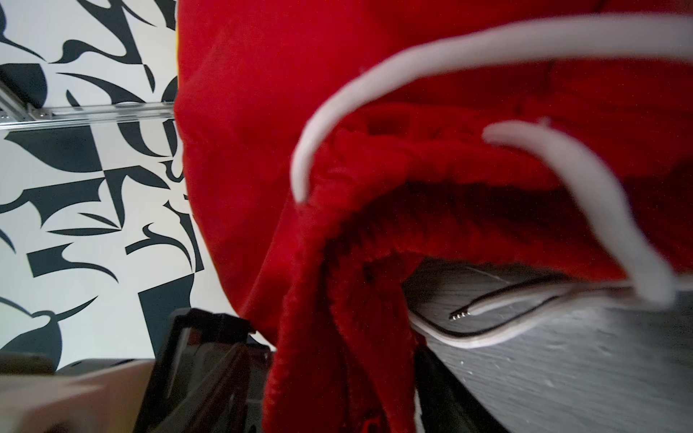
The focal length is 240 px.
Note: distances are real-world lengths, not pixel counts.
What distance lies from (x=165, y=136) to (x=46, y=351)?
1.837ft

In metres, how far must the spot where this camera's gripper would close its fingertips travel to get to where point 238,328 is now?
0.08

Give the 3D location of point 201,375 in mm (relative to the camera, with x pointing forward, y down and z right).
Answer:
(115, 70, -62)

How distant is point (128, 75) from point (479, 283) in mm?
860

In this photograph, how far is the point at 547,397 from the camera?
4.24 inches

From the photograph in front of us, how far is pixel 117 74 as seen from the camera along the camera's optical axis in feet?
1.99

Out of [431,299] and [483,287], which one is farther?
[431,299]

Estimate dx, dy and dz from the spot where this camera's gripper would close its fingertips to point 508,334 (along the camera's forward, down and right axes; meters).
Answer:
(0.021, 0.001, 0.085)

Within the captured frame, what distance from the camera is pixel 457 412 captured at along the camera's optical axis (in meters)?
0.06

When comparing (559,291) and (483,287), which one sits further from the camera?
(483,287)

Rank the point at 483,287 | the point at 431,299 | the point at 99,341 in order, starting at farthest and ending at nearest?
the point at 99,341 > the point at 431,299 > the point at 483,287

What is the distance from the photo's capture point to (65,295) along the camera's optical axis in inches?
22.59

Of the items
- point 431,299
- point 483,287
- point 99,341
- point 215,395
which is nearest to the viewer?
point 215,395

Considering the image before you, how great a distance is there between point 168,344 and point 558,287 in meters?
0.17

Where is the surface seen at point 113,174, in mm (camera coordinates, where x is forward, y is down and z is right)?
(658, -112, -595)

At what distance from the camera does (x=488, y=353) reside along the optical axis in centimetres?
12.7

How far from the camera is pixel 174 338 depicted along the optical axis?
123mm

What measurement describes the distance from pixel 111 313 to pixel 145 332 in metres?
0.09

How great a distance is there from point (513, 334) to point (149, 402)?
0.16 meters

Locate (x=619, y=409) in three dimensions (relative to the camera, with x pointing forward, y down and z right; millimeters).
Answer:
(87, 64, 103)

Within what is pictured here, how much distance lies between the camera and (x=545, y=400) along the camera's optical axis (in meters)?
0.11

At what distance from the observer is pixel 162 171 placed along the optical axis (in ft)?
2.33

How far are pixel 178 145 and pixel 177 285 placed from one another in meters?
0.39

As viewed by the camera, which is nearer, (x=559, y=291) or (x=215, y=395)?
(x=215, y=395)

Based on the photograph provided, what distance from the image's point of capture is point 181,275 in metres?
0.68

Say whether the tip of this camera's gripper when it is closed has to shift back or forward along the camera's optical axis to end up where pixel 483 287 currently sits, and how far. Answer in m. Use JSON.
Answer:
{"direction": "forward", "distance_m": 0.025}

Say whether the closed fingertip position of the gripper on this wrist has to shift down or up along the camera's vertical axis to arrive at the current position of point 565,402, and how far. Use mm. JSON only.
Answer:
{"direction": "down", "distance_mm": 22}
